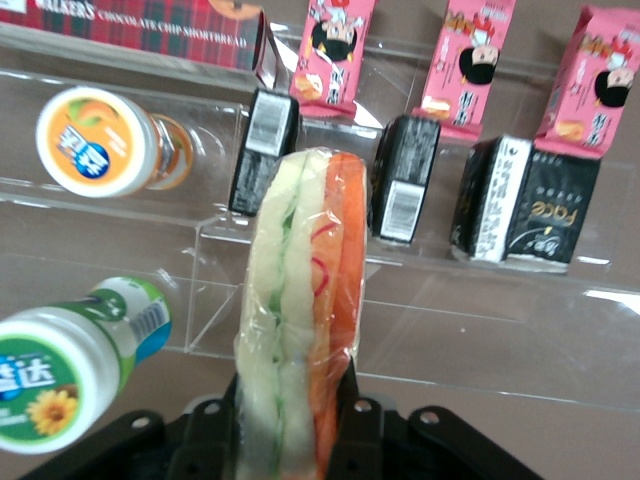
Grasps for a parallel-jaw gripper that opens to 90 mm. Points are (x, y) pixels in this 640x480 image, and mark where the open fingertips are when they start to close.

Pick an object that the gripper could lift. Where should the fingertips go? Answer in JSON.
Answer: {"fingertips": [[116, 73], [127, 210]]}

